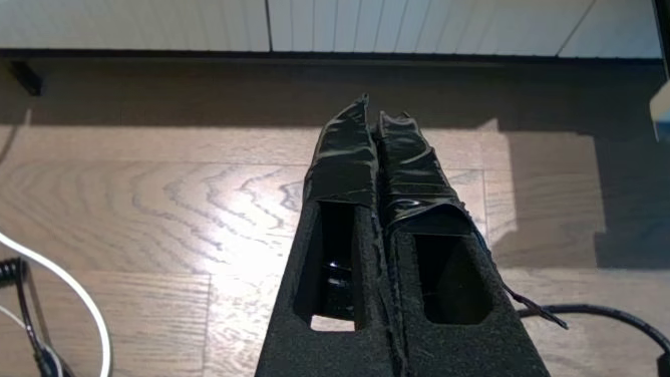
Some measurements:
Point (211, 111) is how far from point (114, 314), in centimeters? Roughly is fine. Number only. 26
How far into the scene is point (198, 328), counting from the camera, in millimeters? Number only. 711
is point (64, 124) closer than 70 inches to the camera Yes.
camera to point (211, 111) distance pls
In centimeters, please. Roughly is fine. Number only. 79
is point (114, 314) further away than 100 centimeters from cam No.
